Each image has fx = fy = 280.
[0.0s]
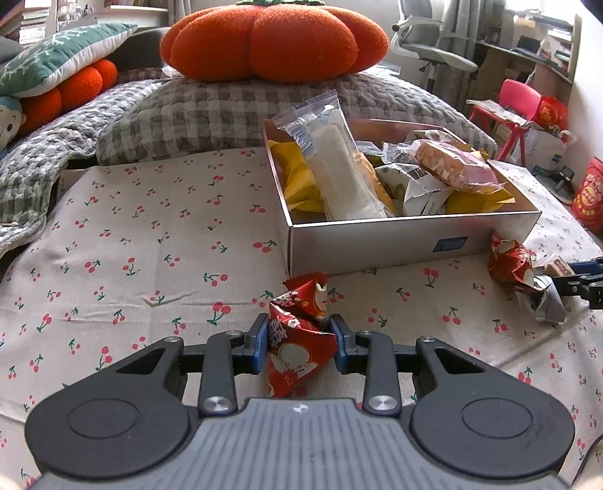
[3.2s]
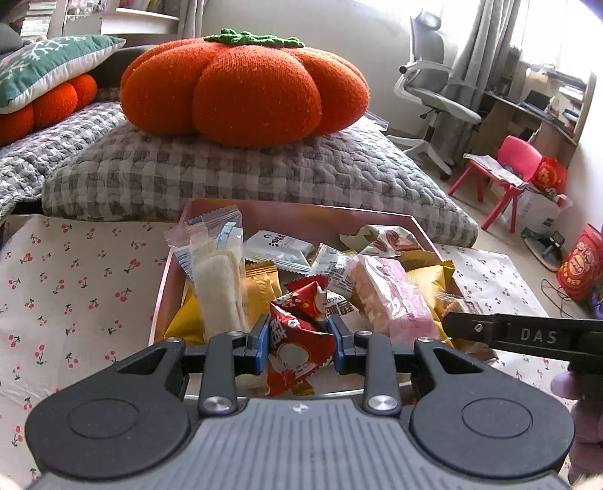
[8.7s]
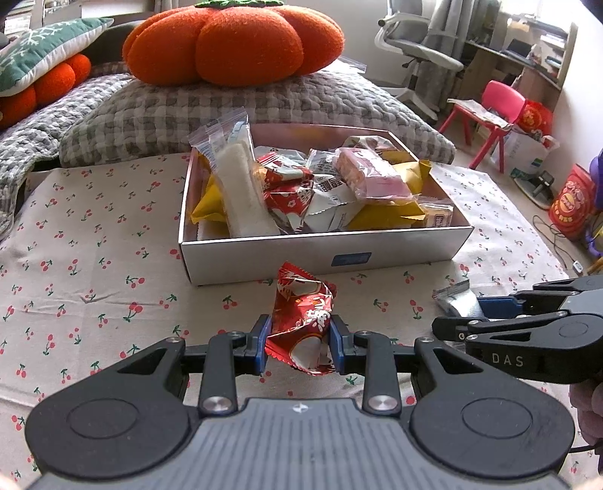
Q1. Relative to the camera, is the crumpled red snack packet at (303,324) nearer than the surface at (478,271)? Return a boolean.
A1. true

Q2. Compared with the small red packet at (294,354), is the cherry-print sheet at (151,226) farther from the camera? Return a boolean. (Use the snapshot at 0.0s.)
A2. true

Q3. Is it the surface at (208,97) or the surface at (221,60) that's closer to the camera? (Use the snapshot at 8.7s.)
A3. The surface at (221,60) is closer.

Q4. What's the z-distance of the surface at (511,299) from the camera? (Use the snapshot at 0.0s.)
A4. I'd estimate 18.1 cm.

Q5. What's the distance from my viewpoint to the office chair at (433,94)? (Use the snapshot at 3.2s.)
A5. It's about 133.0 cm away.

